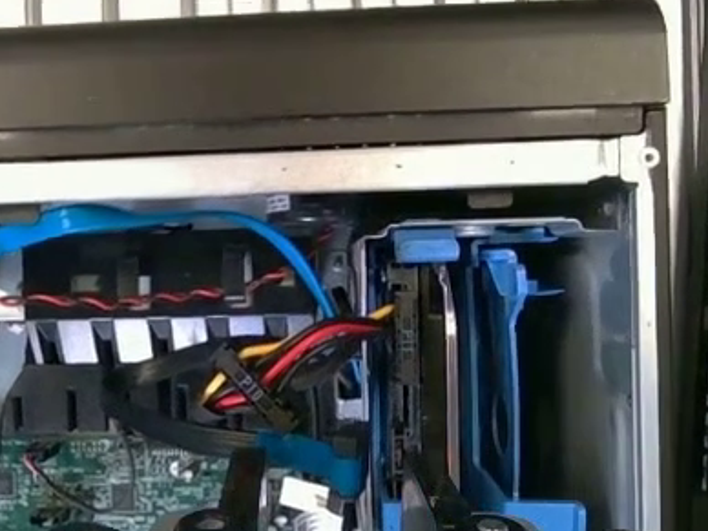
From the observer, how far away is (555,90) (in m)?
0.183

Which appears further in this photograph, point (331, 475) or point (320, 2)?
point (320, 2)

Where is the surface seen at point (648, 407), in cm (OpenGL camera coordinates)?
(7.4, -3.6, -18.8)

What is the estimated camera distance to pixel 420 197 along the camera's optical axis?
20.0cm

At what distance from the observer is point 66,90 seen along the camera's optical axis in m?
0.178

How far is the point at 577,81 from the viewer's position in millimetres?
183

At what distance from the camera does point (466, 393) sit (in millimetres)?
239

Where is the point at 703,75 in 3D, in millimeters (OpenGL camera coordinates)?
(163, 89, -354)

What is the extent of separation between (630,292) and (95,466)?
0.253 m

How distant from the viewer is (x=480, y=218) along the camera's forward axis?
0.198 meters

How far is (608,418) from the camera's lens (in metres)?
0.218

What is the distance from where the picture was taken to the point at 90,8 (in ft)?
1.154

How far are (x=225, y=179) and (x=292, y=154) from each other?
18 mm

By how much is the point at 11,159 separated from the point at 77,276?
7.6 centimetres

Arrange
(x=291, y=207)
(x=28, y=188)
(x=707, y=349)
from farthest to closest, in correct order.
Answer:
(x=707, y=349), (x=291, y=207), (x=28, y=188)

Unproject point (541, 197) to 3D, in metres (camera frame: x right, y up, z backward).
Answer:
(0.049, 0.018, -0.197)

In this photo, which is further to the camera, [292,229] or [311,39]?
[292,229]

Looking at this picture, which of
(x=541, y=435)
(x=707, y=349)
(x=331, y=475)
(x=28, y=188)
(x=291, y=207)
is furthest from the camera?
(x=707, y=349)

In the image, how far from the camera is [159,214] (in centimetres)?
20.1

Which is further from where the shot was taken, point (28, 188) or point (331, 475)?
point (28, 188)

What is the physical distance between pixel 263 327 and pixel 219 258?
0.029m

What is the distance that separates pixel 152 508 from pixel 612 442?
0.216m

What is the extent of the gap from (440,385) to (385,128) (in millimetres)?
73
